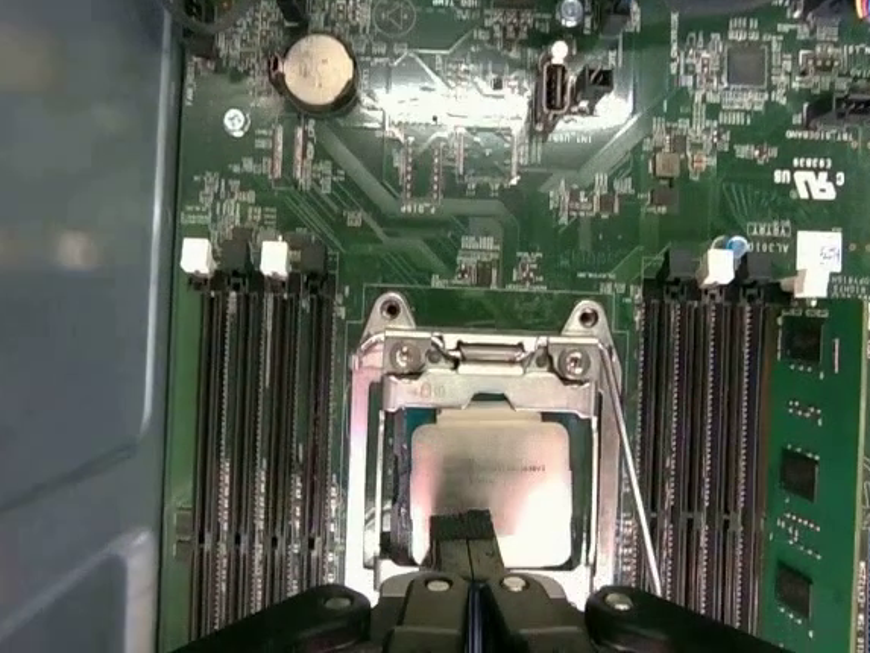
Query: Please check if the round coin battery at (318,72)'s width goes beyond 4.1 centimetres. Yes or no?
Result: No
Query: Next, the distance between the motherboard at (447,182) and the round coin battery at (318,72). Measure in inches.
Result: 1.9 inches
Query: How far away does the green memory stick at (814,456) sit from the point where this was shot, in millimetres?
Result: 148 millimetres
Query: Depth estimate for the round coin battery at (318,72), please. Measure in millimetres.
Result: 167 millimetres
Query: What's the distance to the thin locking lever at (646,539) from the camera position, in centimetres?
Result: 16.7 centimetres
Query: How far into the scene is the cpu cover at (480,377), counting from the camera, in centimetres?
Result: 16.4 centimetres
